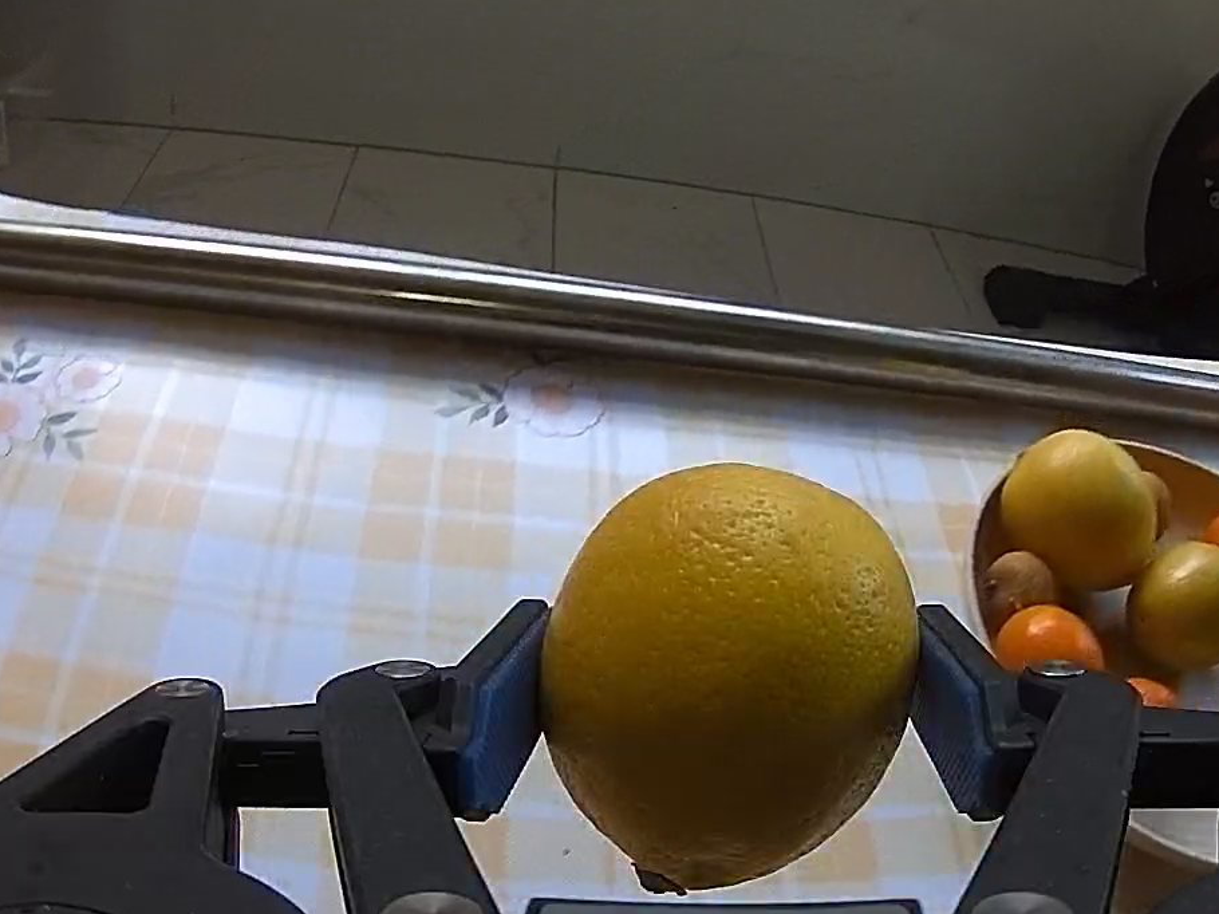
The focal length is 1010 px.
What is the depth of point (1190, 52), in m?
1.393
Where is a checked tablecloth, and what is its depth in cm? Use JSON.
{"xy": [77, 554], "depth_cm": 26.5}
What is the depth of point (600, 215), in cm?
137.7
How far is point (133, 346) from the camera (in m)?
0.334
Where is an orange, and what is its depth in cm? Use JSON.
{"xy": [729, 674], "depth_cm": 11.3}
